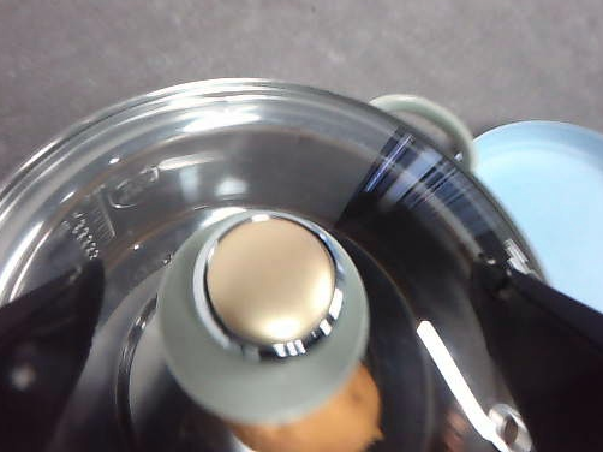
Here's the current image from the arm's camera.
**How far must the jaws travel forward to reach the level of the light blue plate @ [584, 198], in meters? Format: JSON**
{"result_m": 0.27}

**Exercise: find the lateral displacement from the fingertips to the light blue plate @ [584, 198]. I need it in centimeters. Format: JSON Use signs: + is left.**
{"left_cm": -23}

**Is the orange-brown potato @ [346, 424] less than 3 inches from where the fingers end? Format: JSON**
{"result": false}

